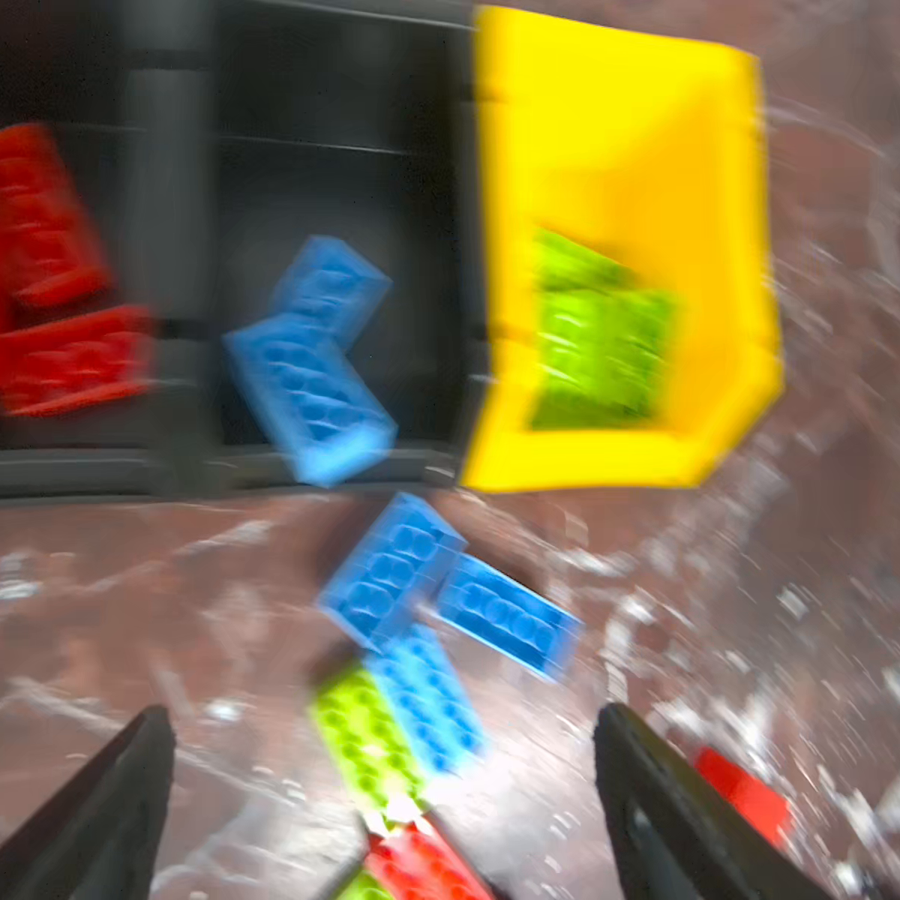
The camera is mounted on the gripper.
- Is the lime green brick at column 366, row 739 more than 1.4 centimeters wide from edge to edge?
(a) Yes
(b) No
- a
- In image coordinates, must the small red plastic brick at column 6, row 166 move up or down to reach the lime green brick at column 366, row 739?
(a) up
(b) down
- b
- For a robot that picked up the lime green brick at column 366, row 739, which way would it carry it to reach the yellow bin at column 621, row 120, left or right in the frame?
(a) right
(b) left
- a
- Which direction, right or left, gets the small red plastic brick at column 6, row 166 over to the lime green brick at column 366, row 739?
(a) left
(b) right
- b
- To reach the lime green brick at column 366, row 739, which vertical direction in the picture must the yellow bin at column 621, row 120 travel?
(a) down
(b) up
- a
